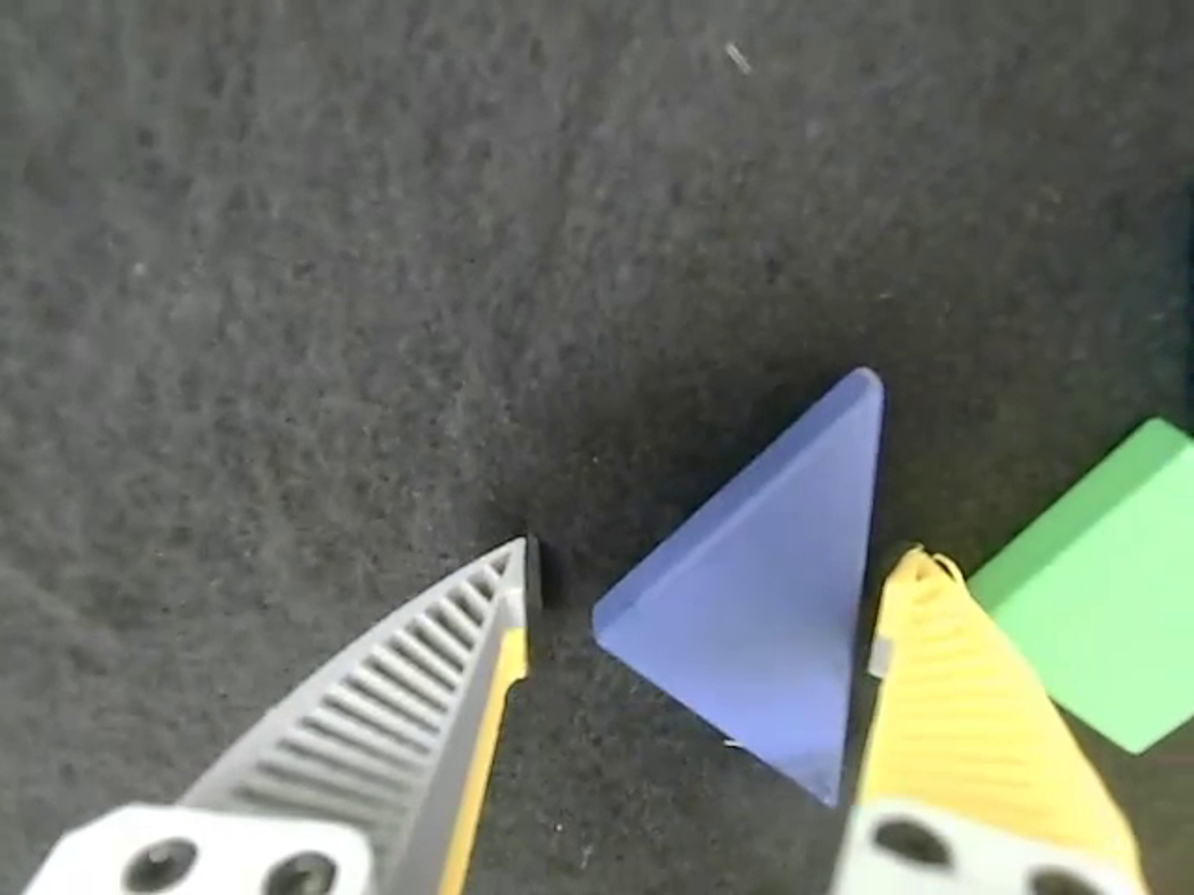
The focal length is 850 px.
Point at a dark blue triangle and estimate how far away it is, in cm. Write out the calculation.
Location: (765, 625)
Edge pixels: (639, 563), (862, 589)
Size in the image = √((862 - 639)² + (589 - 563)²) = 225 px
Physical size ≈ 2.7 cm
Depth = focal length · physical size / size in the image = 850 · 2.7 / 225 = 10.2 cm
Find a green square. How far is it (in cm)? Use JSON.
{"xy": [1101, 597], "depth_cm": 10.0}
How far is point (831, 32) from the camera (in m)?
0.08
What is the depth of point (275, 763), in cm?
8.4
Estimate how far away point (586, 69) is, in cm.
8.3
